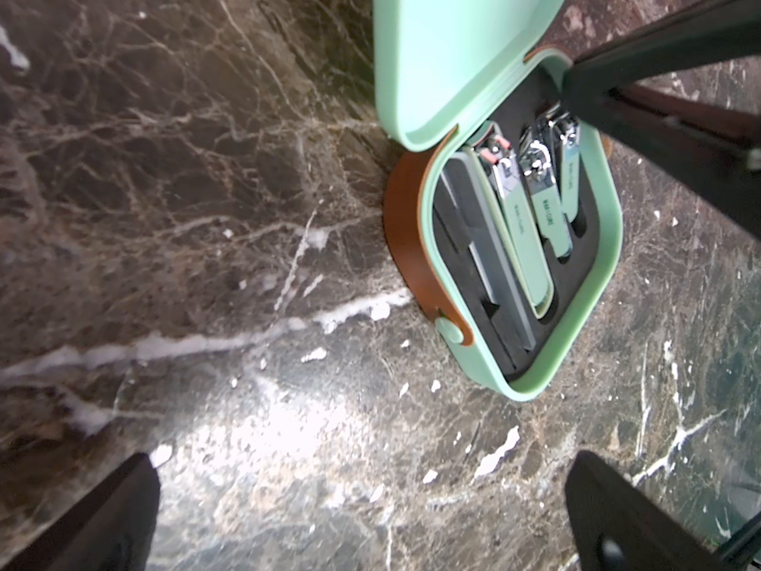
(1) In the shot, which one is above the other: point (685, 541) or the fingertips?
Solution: The fingertips.
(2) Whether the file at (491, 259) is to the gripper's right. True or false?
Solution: True.
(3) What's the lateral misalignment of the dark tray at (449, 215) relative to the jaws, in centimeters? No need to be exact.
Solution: 3 cm to the right.
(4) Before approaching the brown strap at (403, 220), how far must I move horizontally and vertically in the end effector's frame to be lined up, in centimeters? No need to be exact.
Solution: 1 cm to the right, 3 cm up.
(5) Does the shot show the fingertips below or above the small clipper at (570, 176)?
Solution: Below.
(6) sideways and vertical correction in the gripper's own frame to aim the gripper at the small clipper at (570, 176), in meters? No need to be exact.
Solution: 0.09 m to the right, 0.03 m up.
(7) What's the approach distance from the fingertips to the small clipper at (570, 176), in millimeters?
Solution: ~106 mm.
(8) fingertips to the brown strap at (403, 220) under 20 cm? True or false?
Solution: True.
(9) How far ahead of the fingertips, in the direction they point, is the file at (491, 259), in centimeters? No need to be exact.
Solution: ~7 cm.
